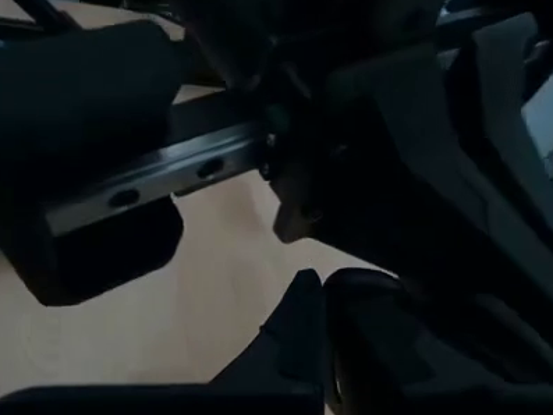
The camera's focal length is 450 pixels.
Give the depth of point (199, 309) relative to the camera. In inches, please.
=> 14.4 in
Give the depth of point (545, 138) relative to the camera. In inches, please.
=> 111.5 in
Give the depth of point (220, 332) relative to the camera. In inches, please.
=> 14.1 in
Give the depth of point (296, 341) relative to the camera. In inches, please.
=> 2.7 in
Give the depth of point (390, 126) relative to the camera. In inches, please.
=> 3.7 in
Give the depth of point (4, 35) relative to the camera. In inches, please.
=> 20.6 in
